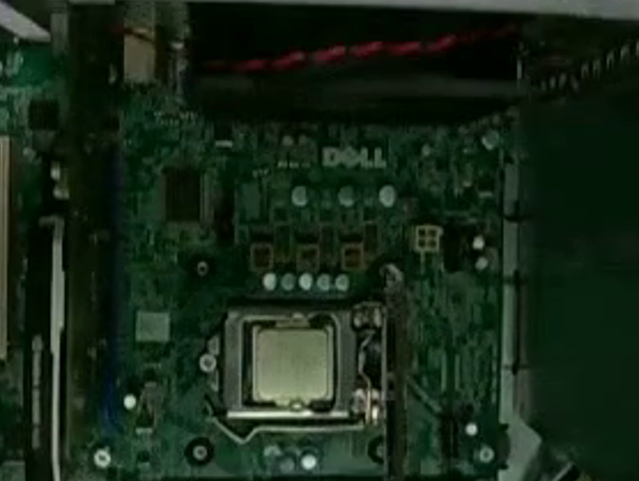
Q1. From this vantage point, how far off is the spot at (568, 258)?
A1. The depth is 0.328 metres.

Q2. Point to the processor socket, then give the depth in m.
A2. (293, 362), 0.374 metres

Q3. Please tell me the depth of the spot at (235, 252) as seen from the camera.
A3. Approximately 0.376 metres.

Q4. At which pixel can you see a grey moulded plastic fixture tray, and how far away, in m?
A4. There isn't a grey moulded plastic fixture tray in this view.

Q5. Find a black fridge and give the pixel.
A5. I don't see the black fridge anywhere in the frame.

